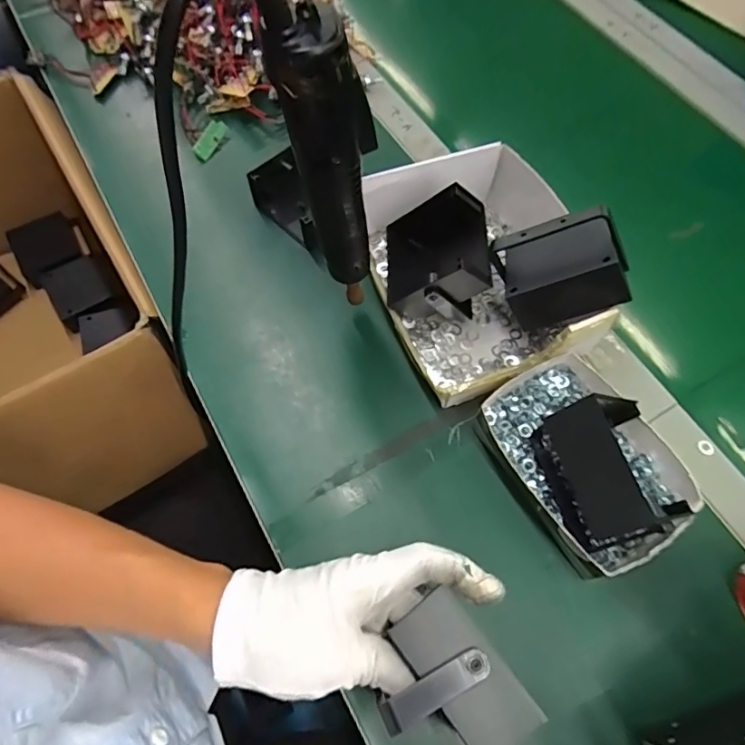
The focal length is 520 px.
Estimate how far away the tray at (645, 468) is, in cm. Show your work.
Edge pixels: (520, 375), (657, 556)
Physical span ≈ 17.2 cm
Span in the image = √((657 − 520)² + (556 − 375)²) = 227 px
Depth = focal length × physical span ÷ span in the image = 520 × 17.2 ÷ 227 = 39.4 cm
